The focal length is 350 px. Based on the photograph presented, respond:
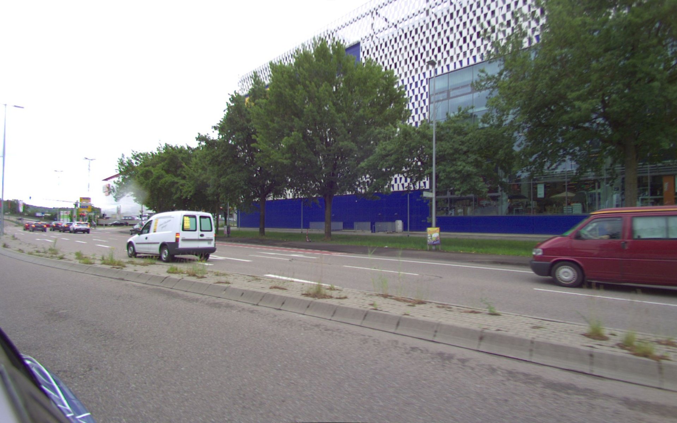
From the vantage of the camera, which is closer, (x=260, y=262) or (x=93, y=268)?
(x=93, y=268)

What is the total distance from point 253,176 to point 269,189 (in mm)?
4373

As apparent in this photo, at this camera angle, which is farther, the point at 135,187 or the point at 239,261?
the point at 135,187

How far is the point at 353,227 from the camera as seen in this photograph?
46.7m

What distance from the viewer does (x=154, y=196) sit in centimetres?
5264

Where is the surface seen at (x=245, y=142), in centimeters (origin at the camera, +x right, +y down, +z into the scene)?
(-858, -641, 3425)

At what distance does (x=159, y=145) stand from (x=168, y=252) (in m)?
52.8

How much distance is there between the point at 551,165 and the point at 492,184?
13.4ft

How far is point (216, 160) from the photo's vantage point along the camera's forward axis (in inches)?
1351

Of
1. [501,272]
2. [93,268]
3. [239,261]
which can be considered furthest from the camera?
[239,261]

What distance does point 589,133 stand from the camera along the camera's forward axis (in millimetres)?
16630

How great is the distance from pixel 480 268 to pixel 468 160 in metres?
9.23

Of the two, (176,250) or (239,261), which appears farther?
(239,261)

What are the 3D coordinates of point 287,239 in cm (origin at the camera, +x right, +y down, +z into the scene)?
(-478, 295, 3706)

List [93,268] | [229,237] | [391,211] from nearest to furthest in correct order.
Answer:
[93,268] → [229,237] → [391,211]

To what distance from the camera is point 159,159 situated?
49.7 meters

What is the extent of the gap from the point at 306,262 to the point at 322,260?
1.62 meters

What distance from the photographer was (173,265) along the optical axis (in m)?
11.1

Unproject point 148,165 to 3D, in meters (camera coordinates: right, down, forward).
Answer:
(-26.90, -6.42, 51.24)

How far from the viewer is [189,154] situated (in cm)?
4666

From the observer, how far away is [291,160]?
2528 cm

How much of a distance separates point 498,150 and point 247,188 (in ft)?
72.6

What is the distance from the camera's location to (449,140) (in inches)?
821
